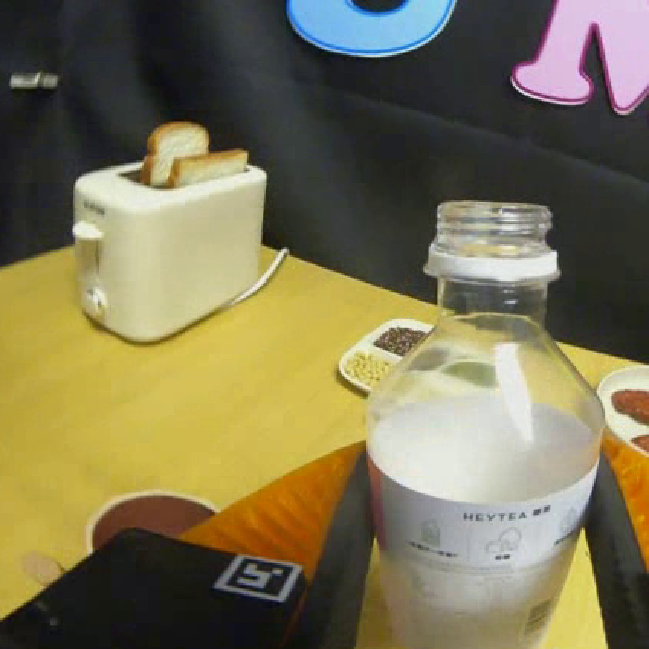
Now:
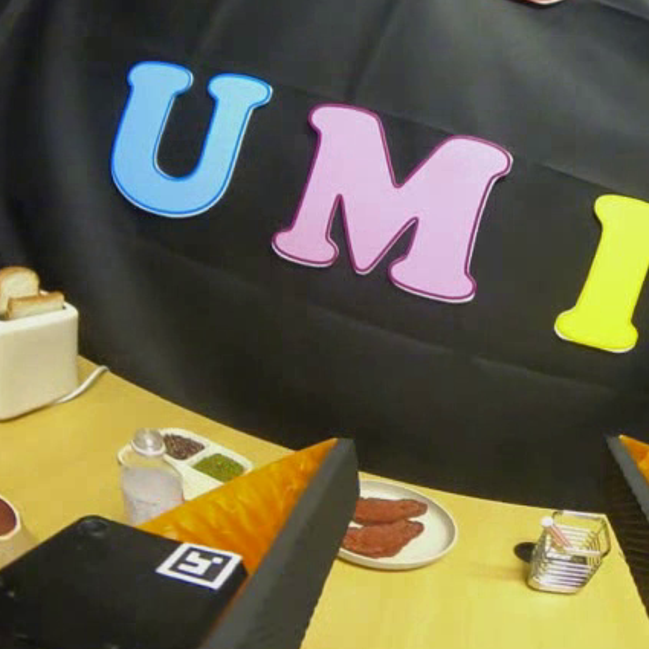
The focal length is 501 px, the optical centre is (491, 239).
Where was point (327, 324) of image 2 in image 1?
[576, 177]
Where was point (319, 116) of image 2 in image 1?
out of view
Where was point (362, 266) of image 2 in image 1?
[623, 104]
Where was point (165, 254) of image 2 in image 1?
[366, 103]
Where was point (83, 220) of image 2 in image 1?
[253, 74]
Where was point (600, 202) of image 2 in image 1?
out of view
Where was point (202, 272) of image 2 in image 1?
[416, 121]
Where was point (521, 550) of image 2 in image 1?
out of view
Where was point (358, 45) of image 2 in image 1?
out of view
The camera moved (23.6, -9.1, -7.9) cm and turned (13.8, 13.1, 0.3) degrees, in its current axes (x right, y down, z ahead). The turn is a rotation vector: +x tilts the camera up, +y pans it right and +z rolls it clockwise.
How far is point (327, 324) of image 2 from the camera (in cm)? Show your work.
Match in image 1: (576, 177)
Lens distortion: too large to triangulate
Depth by eye ≈ 77.6 cm
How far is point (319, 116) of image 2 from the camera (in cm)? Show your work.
Match in image 1: out of view, so can't triangulate
Depth by eye ≈ 77.6 cm
